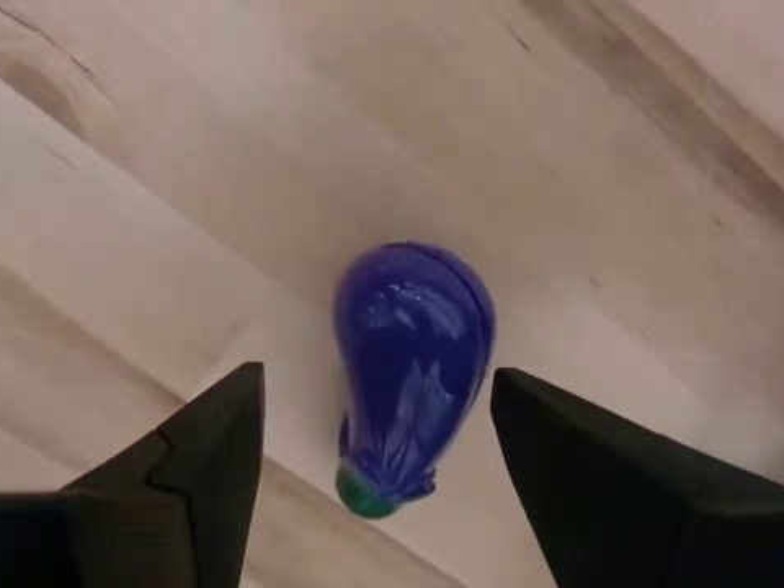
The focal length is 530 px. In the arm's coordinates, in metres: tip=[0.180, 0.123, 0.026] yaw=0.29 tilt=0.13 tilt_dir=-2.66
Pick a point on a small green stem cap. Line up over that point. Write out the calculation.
Small green stem cap: pixel (366, 495)
Where the gripper would land: (379, 375)
Offset right in the picture ≈ -0.001 m
Offset up in the picture ≈ -0.035 m
Picture right, in the arm's axes = (cos(yaw), sin(yaw)) = (cos(0.29), sin(0.29)) = (0.958, 0.286)
Picture up, in the arm's axes = (-sin(yaw), cos(yaw)) = (-0.286, 0.958)
Move = offset right × picture right + offset up × picture up = -0.001 × (0.958, 0.286) + (-0.035) × (-0.286, 0.958) = (0.009, -0.034) m
New position = tip + move = (0.180, 0.123) + (0.009, -0.034) = (0.189, 0.089) m
Length of the move = √(0.009² + (-0.034)²) = 0.035 m
Lined up before the move (within 0.02 m)? 0.035 ≥ 0.02, so no
